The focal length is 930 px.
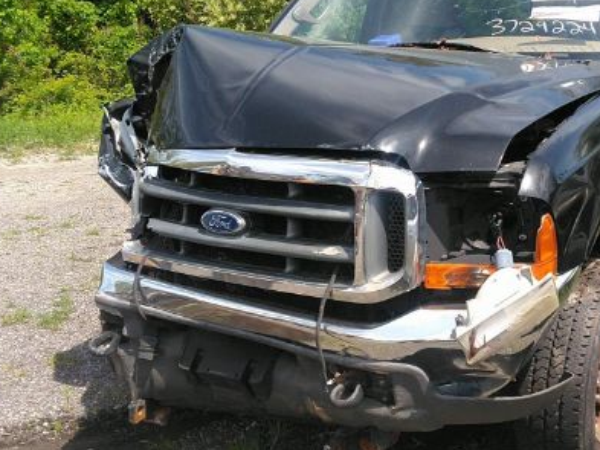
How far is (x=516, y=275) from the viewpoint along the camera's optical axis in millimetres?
2922

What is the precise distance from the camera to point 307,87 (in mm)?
3274

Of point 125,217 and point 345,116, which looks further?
point 125,217

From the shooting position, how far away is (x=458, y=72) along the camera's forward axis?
3.53 m

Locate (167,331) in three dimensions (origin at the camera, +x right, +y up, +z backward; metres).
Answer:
(-0.49, -0.39, -3.48)

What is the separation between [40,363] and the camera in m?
5.16

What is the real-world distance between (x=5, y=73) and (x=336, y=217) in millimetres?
13418

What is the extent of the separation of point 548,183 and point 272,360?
1.11m

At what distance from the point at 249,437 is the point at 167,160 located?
136cm

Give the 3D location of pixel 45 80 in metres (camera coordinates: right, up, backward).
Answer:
(-4.13, 2.37, -15.45)

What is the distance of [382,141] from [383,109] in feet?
0.58

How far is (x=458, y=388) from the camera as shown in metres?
2.94

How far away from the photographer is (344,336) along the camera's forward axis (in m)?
2.95

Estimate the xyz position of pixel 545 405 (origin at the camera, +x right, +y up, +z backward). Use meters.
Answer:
(0.83, -0.61, -3.08)

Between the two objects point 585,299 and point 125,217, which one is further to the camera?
point 125,217

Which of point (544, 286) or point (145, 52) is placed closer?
point (544, 286)

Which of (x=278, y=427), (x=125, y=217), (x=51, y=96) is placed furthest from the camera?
(x=51, y=96)

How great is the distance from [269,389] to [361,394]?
37 cm

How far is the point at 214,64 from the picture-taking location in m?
3.53

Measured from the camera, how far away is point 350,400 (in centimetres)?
296

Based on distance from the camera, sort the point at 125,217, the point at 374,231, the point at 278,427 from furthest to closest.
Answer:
the point at 125,217 > the point at 278,427 > the point at 374,231

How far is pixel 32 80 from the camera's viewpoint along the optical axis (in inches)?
604

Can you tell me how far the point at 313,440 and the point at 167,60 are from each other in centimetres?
176
